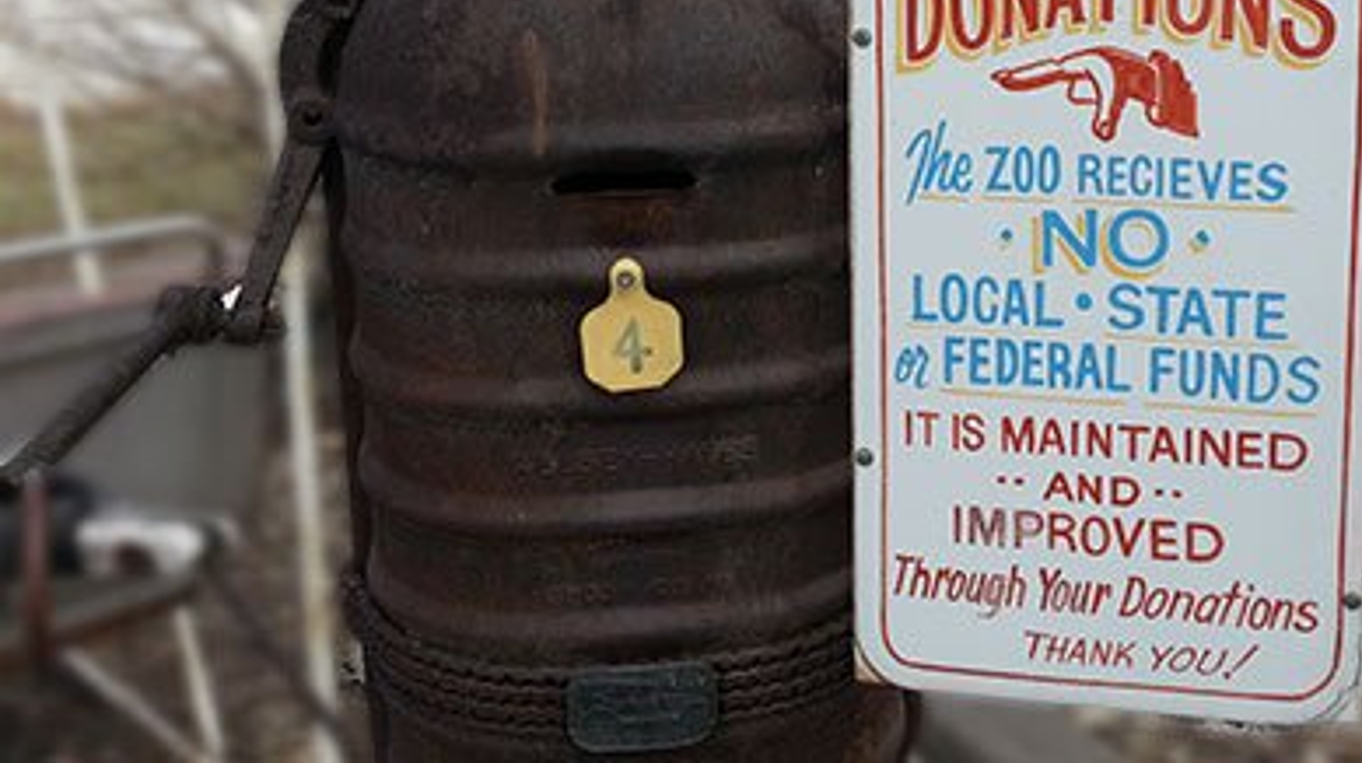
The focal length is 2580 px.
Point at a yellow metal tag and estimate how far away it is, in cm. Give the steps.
Pixel: (631, 334)
Endpoints: (628, 257), (635, 390)
Apparent span = √((635 − 628)² + (390 − 257)²) = 133 px
Actual span ≈ 7.5 cm
Distance = focal length × actual span ÷ apparent span = 2580 × 7.5 ÷ 133 = 145.5 cm
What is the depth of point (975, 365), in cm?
145.9
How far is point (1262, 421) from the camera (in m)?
1.429
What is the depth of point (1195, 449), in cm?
143.9
